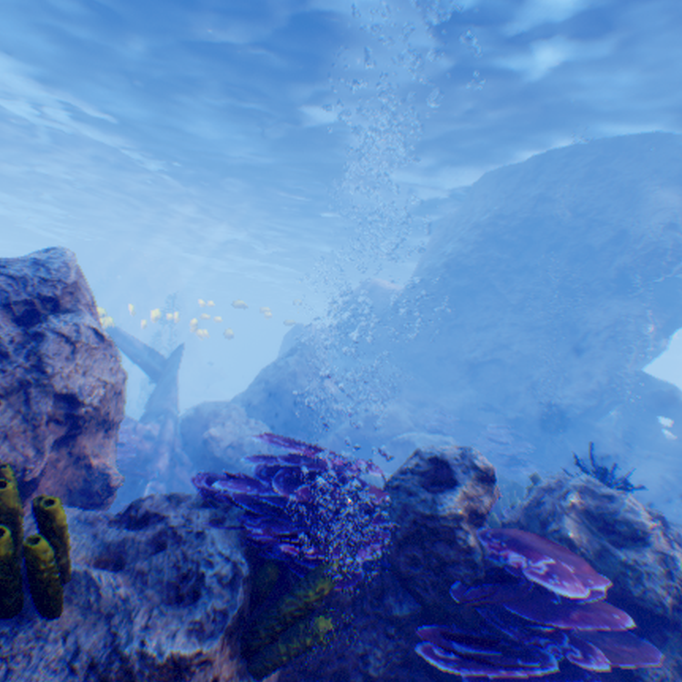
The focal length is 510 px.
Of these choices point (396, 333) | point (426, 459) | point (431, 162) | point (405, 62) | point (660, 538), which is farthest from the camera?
point (396, 333)

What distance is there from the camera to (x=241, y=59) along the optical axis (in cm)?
1407

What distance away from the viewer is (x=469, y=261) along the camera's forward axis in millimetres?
19069

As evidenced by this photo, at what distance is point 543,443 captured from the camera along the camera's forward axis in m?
16.4

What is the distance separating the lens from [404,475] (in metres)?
4.21

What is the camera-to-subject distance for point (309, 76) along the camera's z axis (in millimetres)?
14599

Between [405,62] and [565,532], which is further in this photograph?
[405,62]

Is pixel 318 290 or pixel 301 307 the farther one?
pixel 301 307

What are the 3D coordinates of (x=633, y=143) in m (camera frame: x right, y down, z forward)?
(9.17, -6.29, 15.96)

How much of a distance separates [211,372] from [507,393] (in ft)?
114

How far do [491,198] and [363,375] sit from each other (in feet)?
27.7

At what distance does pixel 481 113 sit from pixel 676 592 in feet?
48.1

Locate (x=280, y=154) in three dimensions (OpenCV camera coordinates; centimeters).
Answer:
(-257, -796, 2056)

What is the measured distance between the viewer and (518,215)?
1810 cm

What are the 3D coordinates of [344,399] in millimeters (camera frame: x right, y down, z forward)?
(64, 2114, 19688)

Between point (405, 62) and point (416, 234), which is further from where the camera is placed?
point (416, 234)

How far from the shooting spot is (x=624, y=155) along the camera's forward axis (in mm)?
16193

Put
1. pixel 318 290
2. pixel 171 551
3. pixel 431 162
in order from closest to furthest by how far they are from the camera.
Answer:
1. pixel 171 551
2. pixel 431 162
3. pixel 318 290

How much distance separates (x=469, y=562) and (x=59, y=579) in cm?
260

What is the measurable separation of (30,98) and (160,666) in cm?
2214

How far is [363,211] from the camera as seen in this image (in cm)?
2664

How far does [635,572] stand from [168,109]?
1915 centimetres

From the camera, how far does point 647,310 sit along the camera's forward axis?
1678 centimetres
